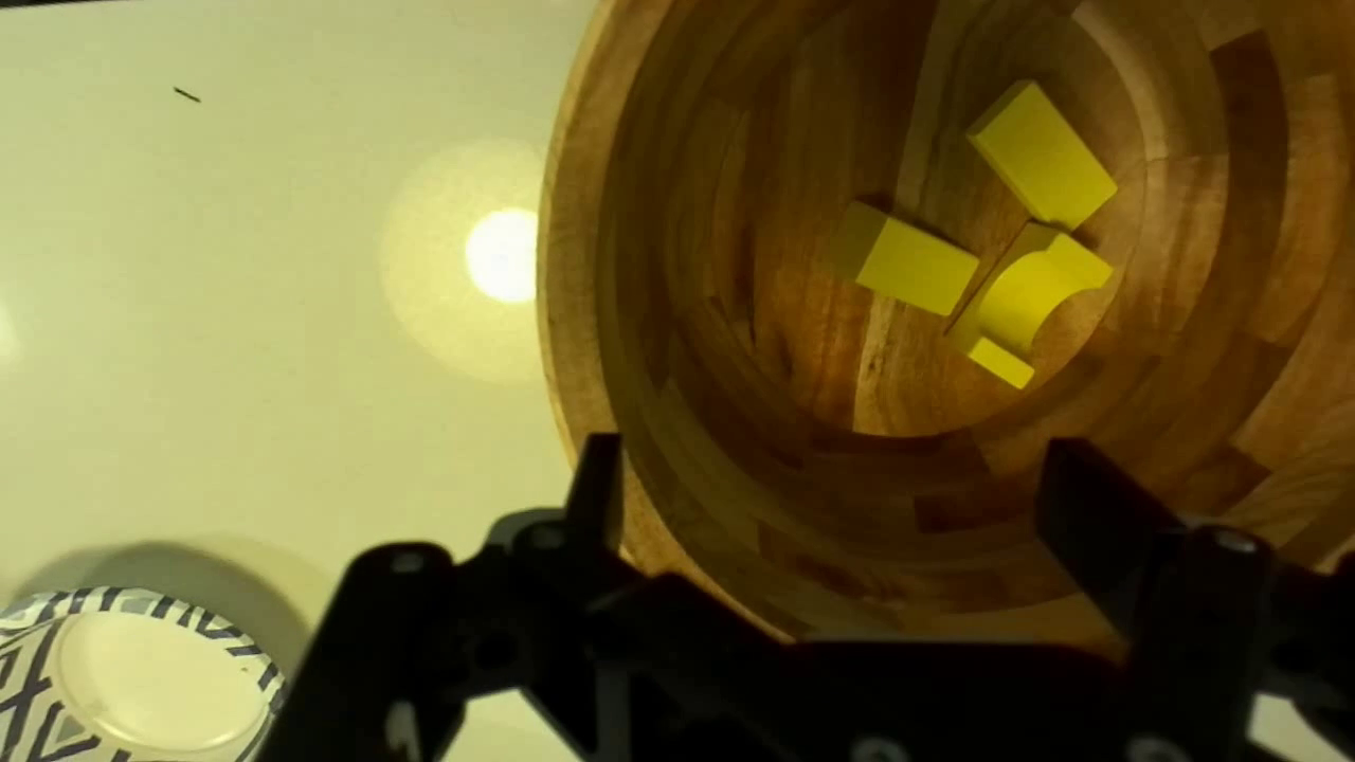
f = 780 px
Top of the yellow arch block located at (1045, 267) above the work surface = 4 cm
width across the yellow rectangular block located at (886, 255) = 3 cm
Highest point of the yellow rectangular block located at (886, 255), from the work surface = 4 cm
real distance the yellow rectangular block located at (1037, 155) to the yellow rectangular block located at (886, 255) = 7 cm
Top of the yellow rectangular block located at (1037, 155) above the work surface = 3 cm
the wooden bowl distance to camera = 35 cm
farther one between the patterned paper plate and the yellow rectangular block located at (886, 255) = the patterned paper plate
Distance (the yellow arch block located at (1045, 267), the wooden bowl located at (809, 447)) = 12 cm
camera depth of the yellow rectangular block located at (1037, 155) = 31 cm
